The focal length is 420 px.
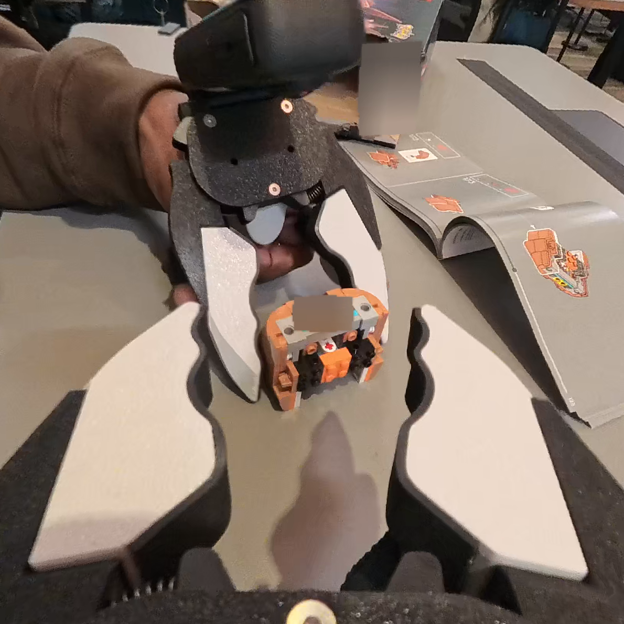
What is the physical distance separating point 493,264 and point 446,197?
0.258 feet

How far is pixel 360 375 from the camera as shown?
24.0 cm

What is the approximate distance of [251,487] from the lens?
0.648 feet

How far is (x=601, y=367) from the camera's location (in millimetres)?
259

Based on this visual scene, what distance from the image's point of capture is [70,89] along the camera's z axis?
0.865ft

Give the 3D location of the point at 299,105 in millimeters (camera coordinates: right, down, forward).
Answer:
(-6, -104, 221)

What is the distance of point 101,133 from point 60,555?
27.3 cm

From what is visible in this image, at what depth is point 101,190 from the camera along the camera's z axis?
0.975 feet

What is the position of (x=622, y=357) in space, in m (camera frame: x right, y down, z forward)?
(0.198, 0.030, 0.267)

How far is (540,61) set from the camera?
73.8cm

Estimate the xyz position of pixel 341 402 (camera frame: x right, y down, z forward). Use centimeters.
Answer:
(1.7, 5.2, 23.5)

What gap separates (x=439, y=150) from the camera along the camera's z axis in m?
0.458

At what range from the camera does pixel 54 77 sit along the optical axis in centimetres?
26.3

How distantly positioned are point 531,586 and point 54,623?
6.3cm

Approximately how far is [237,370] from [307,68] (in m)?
0.138

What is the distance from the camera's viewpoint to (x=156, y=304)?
271mm

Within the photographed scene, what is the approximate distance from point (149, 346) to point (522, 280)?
241mm
